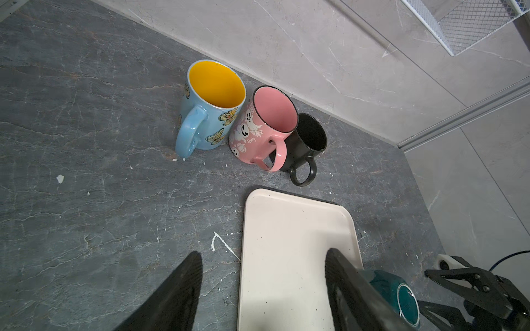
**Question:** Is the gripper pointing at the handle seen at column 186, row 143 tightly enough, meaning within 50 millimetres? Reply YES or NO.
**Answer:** NO

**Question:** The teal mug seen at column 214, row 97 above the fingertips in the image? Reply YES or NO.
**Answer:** YES

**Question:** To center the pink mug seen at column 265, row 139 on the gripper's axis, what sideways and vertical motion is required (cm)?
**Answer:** 0.5 centimetres right / 2.1 centimetres down

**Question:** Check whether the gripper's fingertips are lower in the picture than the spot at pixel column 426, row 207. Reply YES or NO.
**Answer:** YES

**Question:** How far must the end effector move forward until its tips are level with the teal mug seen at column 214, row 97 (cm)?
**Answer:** 26.8 centimetres

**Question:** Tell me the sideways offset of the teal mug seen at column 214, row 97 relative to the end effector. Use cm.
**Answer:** 8.3 centimetres left

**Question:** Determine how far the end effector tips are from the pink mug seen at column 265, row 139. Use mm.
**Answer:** 214 millimetres

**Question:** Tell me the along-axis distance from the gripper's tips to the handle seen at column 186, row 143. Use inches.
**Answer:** 6.4 inches

